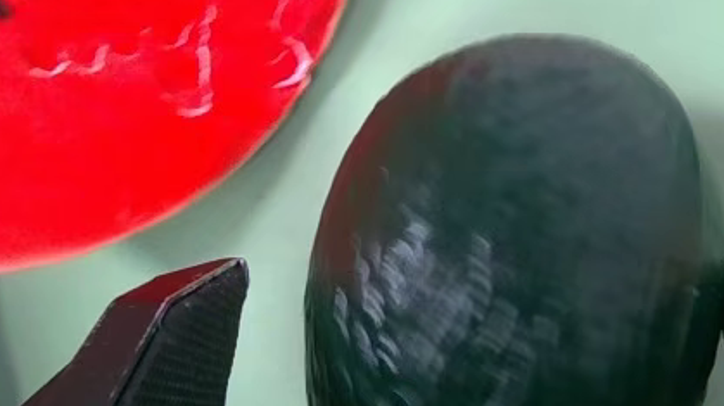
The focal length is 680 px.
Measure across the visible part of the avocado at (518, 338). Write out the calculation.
Real size ≈ 5.4 cm
Edges: (306, 338), (717, 338)
Size in pixels = 717 − 306 = 411 px
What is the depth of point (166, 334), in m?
0.074
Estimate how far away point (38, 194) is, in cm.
11.9
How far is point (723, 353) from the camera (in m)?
0.106
